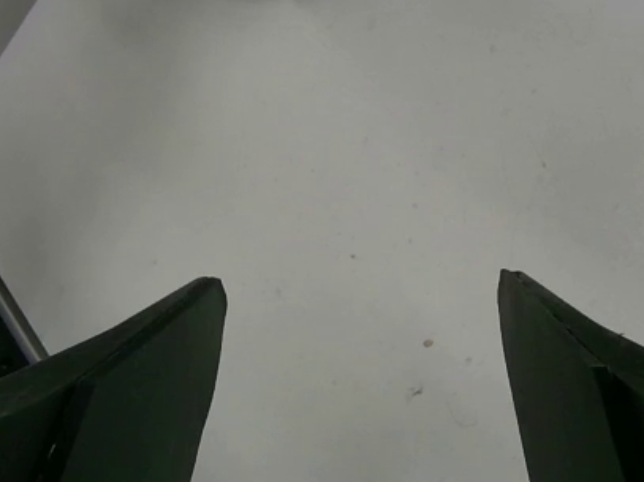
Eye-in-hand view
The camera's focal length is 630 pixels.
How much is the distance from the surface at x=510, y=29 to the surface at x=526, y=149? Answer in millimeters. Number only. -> 75
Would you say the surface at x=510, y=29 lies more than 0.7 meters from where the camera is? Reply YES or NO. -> NO
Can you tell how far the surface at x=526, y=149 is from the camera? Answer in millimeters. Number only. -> 330
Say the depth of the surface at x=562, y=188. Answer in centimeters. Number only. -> 31.5
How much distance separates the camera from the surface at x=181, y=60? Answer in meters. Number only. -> 0.494
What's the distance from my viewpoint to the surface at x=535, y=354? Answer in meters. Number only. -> 0.113
